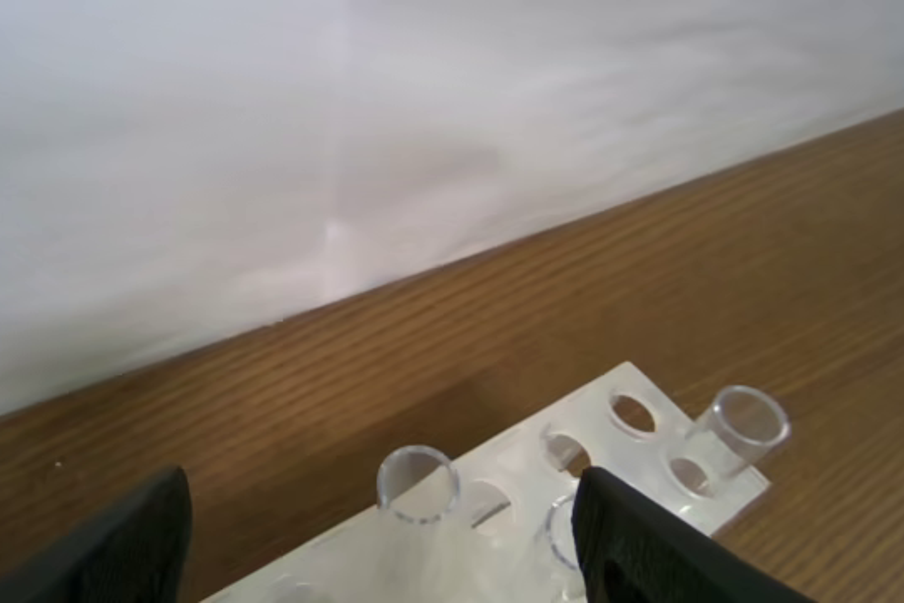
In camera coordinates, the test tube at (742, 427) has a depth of 14 centimetres.
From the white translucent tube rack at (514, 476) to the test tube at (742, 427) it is 6 centimetres.
